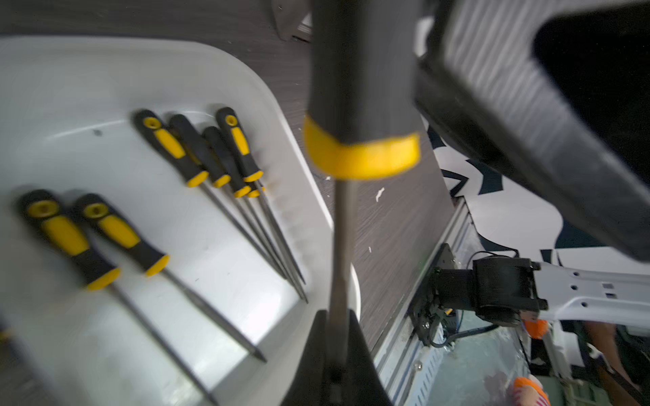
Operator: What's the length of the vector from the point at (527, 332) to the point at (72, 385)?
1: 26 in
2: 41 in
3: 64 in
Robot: 2: 41 in
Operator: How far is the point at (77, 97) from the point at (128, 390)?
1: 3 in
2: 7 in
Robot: 2: 7 in
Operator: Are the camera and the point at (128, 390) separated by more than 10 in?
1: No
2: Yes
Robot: 1: No
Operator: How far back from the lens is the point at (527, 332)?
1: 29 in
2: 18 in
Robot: 1: 29 in
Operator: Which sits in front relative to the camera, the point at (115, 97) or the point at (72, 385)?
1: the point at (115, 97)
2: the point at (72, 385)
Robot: 2: the point at (72, 385)
